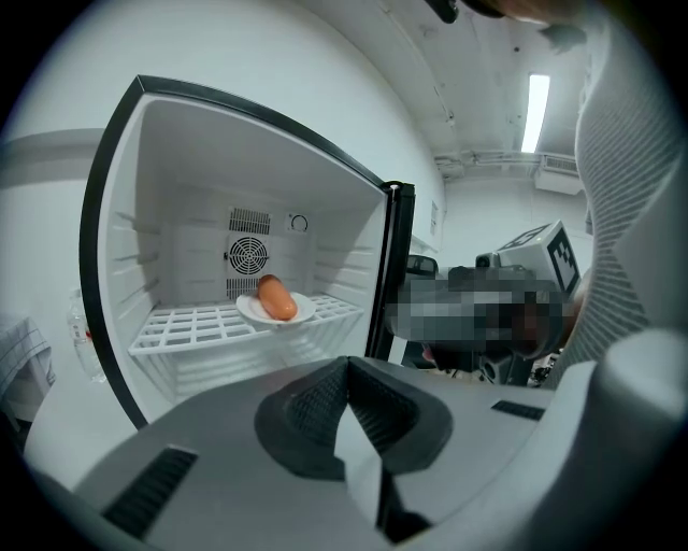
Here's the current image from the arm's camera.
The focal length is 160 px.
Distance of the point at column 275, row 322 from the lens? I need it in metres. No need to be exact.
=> Looks like 0.19 metres.
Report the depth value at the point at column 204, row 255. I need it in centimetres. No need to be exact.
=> Maybe 26 centimetres.
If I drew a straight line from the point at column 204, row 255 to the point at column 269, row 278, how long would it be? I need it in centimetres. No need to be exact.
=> Just about 14 centimetres.
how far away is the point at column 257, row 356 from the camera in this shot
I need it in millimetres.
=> The depth is 347 millimetres.
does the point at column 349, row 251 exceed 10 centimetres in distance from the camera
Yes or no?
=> Yes
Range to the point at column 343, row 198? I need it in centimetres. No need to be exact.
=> It's about 31 centimetres away.
